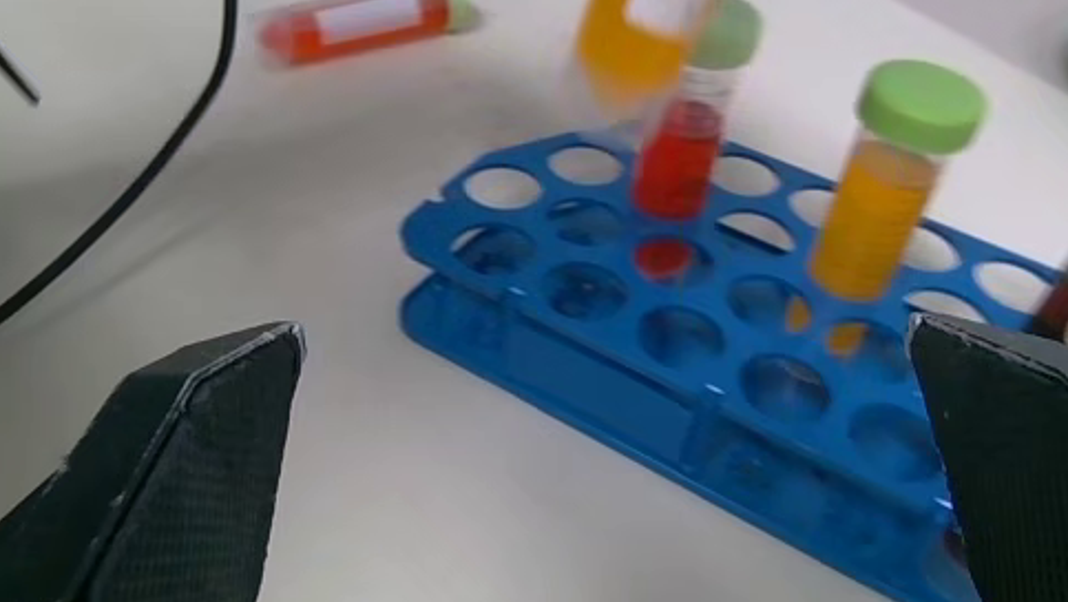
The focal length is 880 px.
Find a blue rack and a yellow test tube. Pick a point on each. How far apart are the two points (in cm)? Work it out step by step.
Blue rack: pixel (673, 339), depth ≈ 28.4 cm
Yellow test tube: pixel (918, 109), depth ≈ 24.6 cm
Gap across the image ≈ 9.1 cm
Depth gap = 28.4 − 24.6 = 3.8 cm
Distance = √(gap across the image² + depth gap²) = √(9.1² + 3.8²) = 9.9 cm
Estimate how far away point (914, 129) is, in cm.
24.6
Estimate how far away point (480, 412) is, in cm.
30.0
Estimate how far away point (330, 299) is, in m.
0.331
